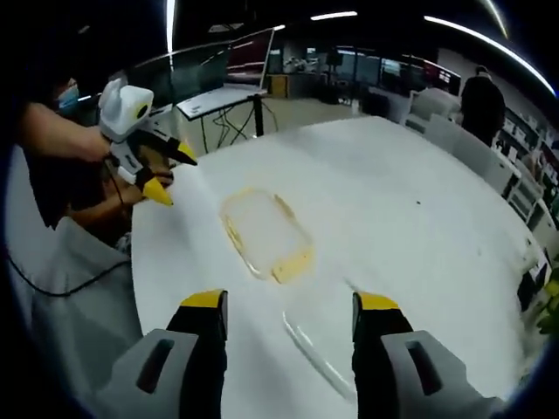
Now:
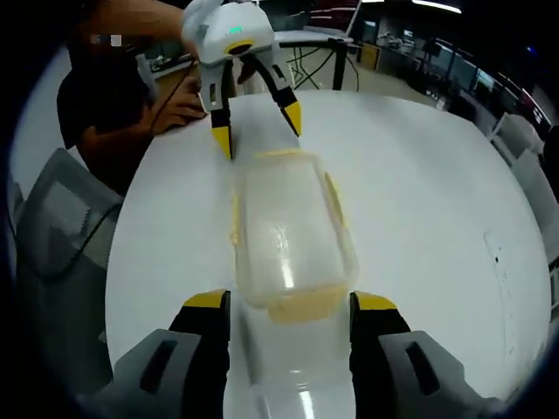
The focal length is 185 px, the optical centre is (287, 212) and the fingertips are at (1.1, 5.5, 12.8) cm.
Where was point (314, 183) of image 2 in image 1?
[270, 205]
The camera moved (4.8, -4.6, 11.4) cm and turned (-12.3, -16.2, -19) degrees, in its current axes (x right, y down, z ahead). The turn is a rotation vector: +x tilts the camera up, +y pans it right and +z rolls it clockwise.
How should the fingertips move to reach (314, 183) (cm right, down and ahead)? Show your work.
Same point in image 1: (270, 205)
Lens distortion: too large to triangulate
Depth by eye ≈ 21.7 cm
Right of the camera = (x - centre x) * depth / focal length = (314 - 287) * 21.7 / 185 = 3.2 cm
Down from the camera = (y - centre y) * depth / focal length = (183 - 212) * 21.7 / 185 = -3.4 cm
Offset = (right, down, depth) - fingertips = (3.2, -3.4, 21.7) - (1.1, 5.5, 12.8) = (2.1, -8.9, 8.9) cm
Between the fingers? no
